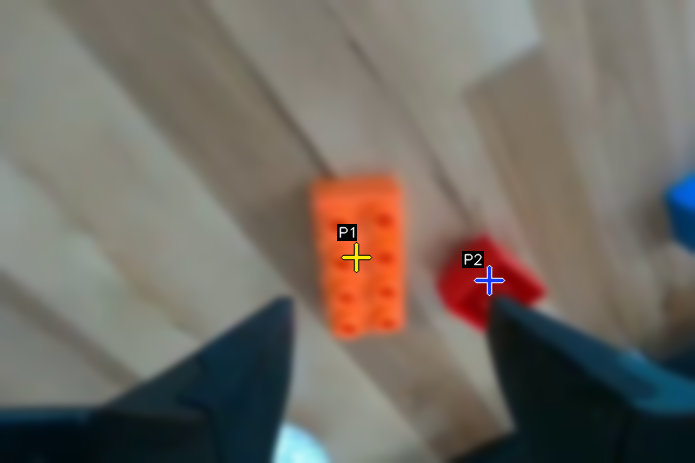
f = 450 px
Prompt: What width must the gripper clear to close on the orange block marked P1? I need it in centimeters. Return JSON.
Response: {"result_cm": 3.2}

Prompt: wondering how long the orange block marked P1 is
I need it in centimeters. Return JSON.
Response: {"result_cm": 6.5}

